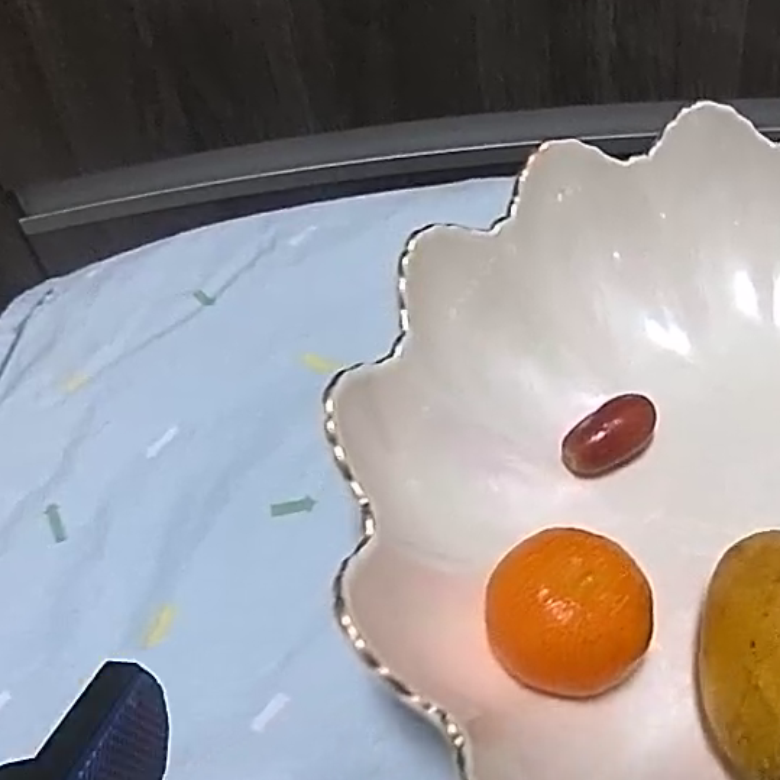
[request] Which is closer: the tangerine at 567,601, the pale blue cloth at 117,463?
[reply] The tangerine
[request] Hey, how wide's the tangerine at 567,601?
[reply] Around 4.4 cm
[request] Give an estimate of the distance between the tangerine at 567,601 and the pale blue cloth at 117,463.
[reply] Around 17.9 cm
